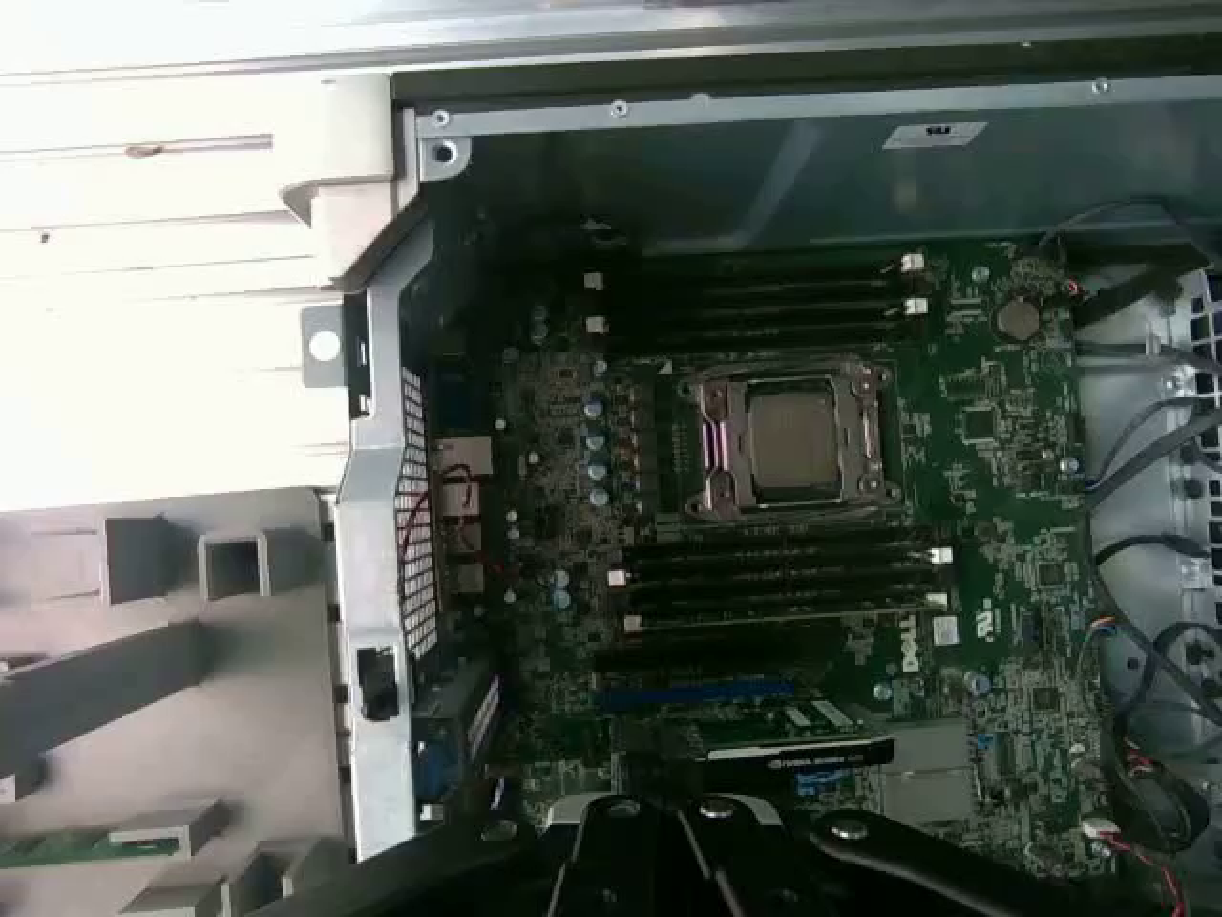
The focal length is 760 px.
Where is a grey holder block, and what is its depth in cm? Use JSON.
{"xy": [138, 553], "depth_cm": 34.6}
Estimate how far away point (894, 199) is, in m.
0.31
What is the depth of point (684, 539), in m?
0.36
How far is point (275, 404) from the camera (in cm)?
37.4
